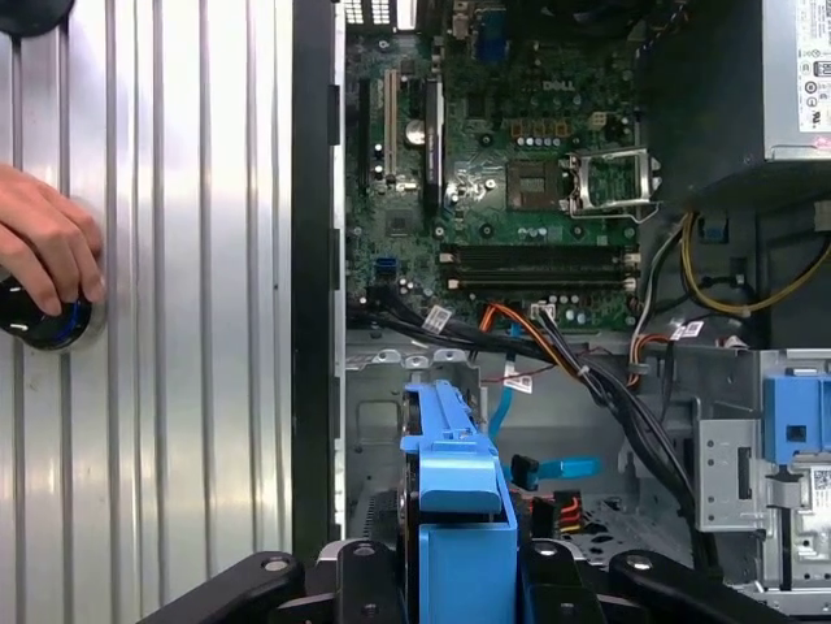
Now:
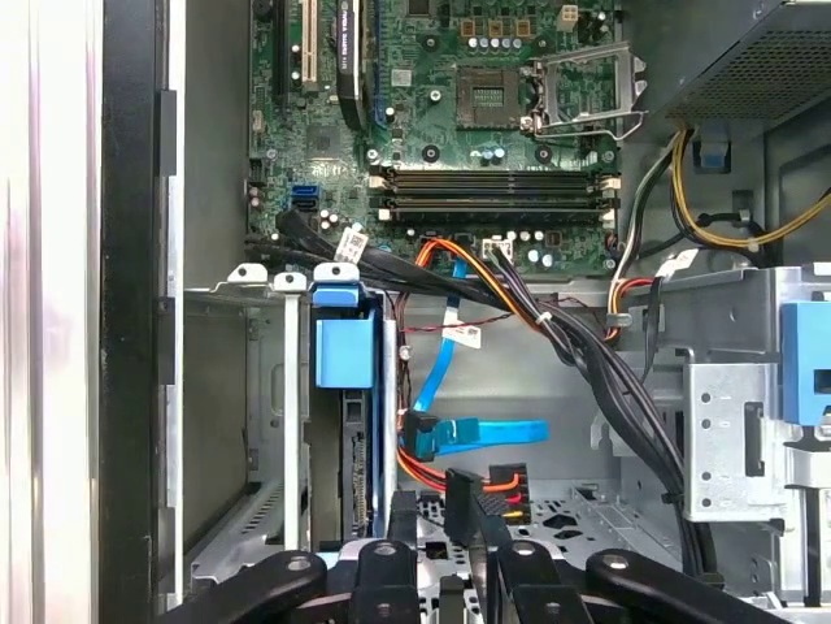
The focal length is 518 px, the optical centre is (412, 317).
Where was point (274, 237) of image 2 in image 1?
[362, 301]
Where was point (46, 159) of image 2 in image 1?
[168, 232]
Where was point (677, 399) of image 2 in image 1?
[685, 429]
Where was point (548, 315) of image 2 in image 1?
[586, 368]
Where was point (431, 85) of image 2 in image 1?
[486, 175]
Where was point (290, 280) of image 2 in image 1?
[416, 361]
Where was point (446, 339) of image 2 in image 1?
[506, 388]
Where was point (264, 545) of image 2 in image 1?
hidden
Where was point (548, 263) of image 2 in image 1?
[582, 320]
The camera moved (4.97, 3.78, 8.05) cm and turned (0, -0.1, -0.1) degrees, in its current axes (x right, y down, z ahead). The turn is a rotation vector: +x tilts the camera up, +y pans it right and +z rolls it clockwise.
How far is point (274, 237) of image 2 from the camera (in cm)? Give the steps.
In image 1: (362, 301)
Lens distortion: small
Corrected for the turn = (362, 301) rotated by (0, 0.1, 0.1) degrees = (363, 301)
Shift in x = 363 − 274 = 89 px
Pixels from centre = 363 − 412 = -49 px
Depth = (focal length × move right − pixels from centre × move ahead) / shift = (518 × 4.97 − (-49) × 8.05) / 89 = (2574.46 − (-394.45)) / 89 = 2968.91 / 89 = 33.4 cm
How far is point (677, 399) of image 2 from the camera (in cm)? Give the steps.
In image 1: (685, 429)
Lens distortion: small
Corrected for the turn = (685, 429) rotated by (0, 0.1, 0.1) degrees = (686, 430)
Shift in y = 430 − 399 = 31 px
Pixels from centre = 430 − 317 = 113 px
Depth = (focal length × move down − pixels from centre × move ahead) / shift = (518 × 3.78 − 113 × 8.05) / 31 = (1958.04 − 909.65) / 31 = 1048.39 / 31 = 33.8 cm
